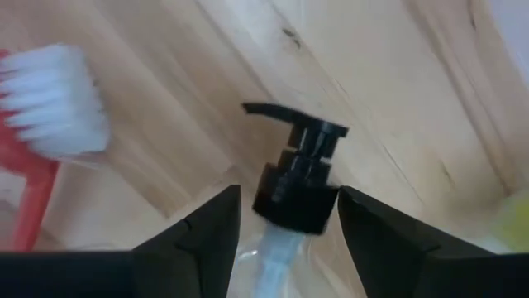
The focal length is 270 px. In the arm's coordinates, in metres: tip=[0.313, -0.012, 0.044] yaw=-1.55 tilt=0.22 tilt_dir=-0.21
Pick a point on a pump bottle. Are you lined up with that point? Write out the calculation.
Pump bottle: pixel (294, 186)
Where the gripper would land: (291, 196)
Offset right in the image ≈ 0.001 m
Offset up in the image ≈ 0.005 m
Image right, in the arm's axes = (cos(yaw), sin(yaw)) = (cos(-1.55), sin(-1.55)) = (0.021, -1.000)
Image up, in the arm's axes = (-sin(yaw), cos(yaw)) = (1.000, 0.021)
Move = offset right × image right + offset up × image up = 0.001 × (0.021, -1.000) + 0.005 × (1.000, 0.021) = (0.005, -0.001) m
Goal = tip + move = (0.313, -0.012) + (0.005, -0.001) = (0.318, -0.013) m
Length of the move = √(0.005² + (-0.001)²) = 0.005 m
Lined up (within 0.02 m)? 0.005 < 0.02, so yes
